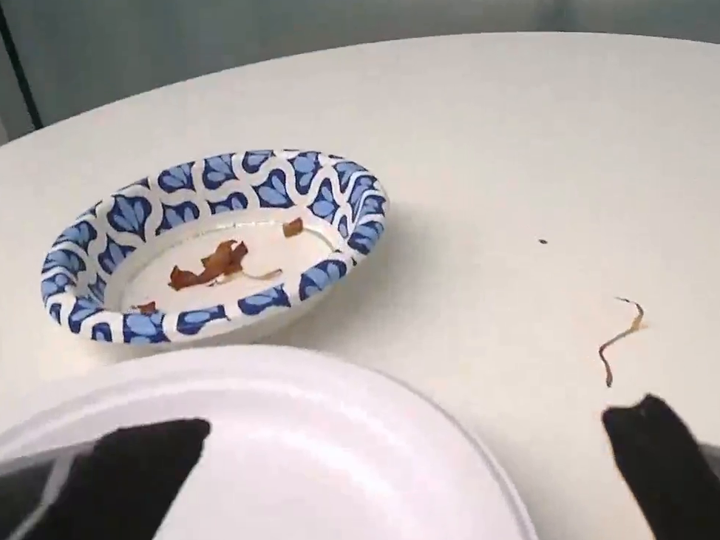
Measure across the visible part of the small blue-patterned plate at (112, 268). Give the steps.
Actual size ≈ 17.5 cm
Edges: (42, 269), (384, 223)
Size in the image = √((384 − 42)² + (269 − 223)²) = 345 px
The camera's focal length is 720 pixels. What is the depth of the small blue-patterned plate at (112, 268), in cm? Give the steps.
Distance from the camera = focal length × actual size / size in the image = 720 × 17.5 / 345 = 36.5 cm
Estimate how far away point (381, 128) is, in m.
0.570
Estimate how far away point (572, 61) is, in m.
0.649
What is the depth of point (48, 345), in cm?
37.1
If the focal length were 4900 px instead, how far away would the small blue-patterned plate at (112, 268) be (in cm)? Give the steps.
Distance from the camera = focal length × actual size / size in the image = 4900 × 17.5 / 345 = 248.6 cm
